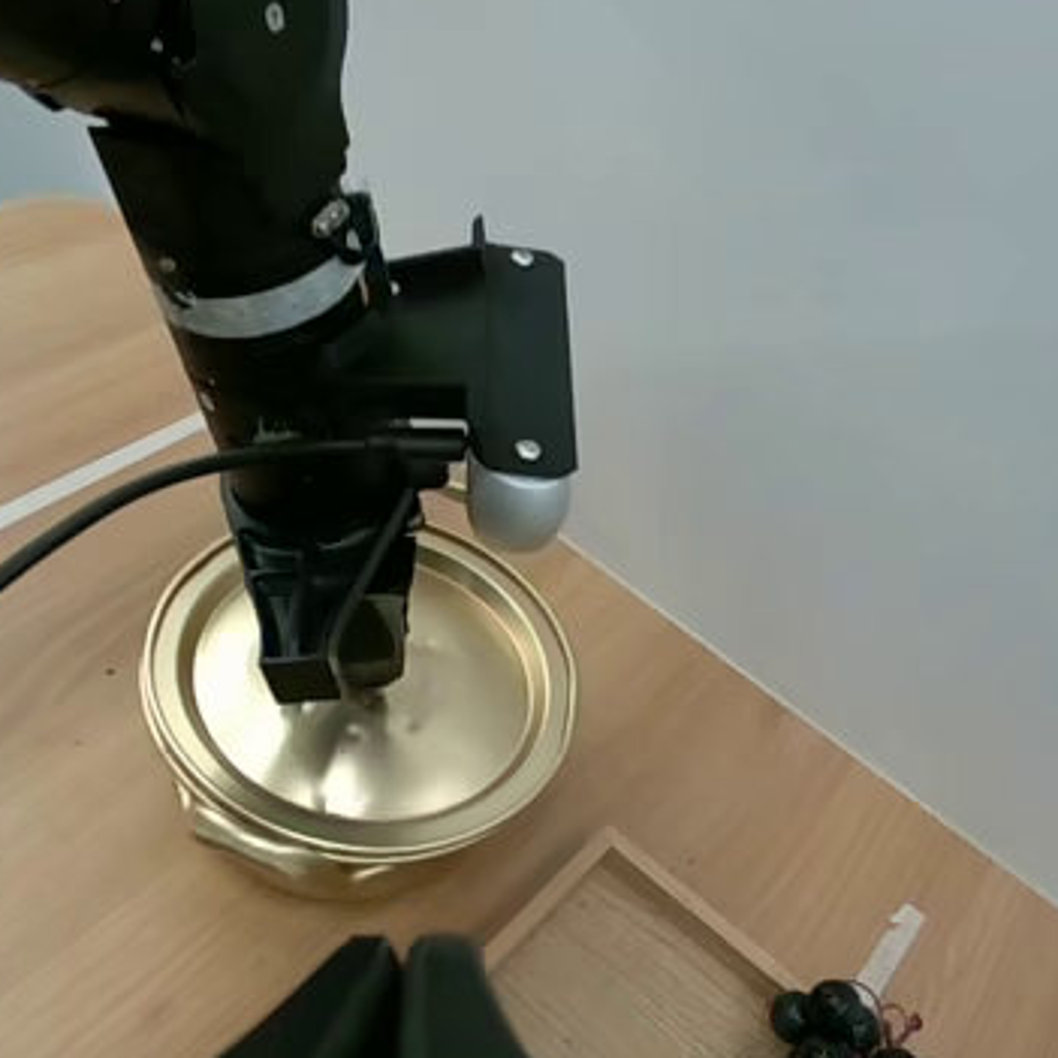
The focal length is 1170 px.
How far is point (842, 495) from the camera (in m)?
0.52
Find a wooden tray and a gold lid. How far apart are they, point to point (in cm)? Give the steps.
Wooden tray: at (637, 996), depth ≈ 47.3 cm
Gold lid: at (408, 770), depth ≈ 44.0 cm
Offset across the image ≈ 13.0 cm
Depth offset = 47.3 − 44.0 = 3.3 cm
Distance = √(offset across the image² + depth offset²) = √(13.0² + 3.3²) = 13.4 cm
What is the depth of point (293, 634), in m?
0.34
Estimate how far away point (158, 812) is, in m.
0.48
